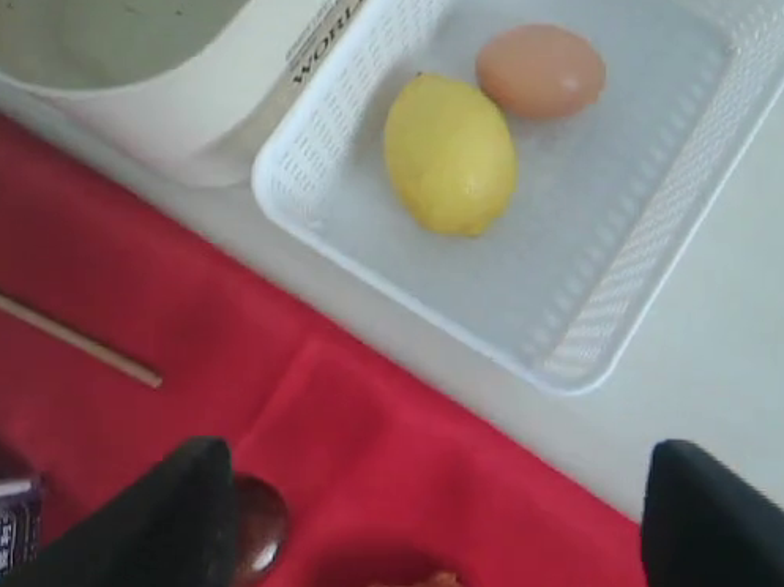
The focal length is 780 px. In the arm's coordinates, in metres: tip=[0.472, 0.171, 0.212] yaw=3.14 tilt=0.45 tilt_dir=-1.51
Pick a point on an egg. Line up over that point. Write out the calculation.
Egg: at (541, 70)
Going straight down, the gripper lands at: (443, 398)
Error right in the image ~ 0.040 m
Error up in the image ~ 0.143 m
Image right, in the arm's axes = (cos(yaw), sin(yaw)) = (cos(3.14), sin(3.14)) = (-1.000, 0.002)
Image up, in the arm's axes = (-sin(yaw), cos(yaw)) = (-0.002, -1.000)
Move = error right * image right + error up * image up = 0.040 * (-1.000, 0.002) + 0.143 * (-0.002, -1.000) = (-0.040, -0.143) m
New position = tip + move = (0.472, 0.171) + (-0.040, -0.143) = (0.432, 0.028) m
Length of the move = sqrt((-0.040)**2 + (-0.143)**2) = 0.148 m
Lined up to begin with (within 0.02 m)? 0.148 >= 0.02, so no
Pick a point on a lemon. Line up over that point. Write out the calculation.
Lemon: at (450, 152)
Going straight down, the gripper lands at: (443, 398)
Error right in the image ~ 0.001 m
Error up in the image ~ 0.102 m
Image right, in the arm's axes = (cos(yaw), sin(yaw)) = (cos(3.14), sin(3.14)) = (-1.000, 0.002)
Image up, in the arm's axes = (-sin(yaw), cos(yaw)) = (-0.002, -1.000)
Move = error right * image right + error up * image up = 0.001 * (-1.000, 0.002) + 0.102 * (-0.002, -1.000) = (-0.001, -0.102) m
New position = tip + move = (0.472, 0.171) + (-0.001, -0.102) = (0.471, 0.069) m
Length of the move = sqrt((-0.001)**2 + (-0.102)**2) = 0.102 m
Lined up to begin with (within 0.02 m)? 0.102 >= 0.02, so no
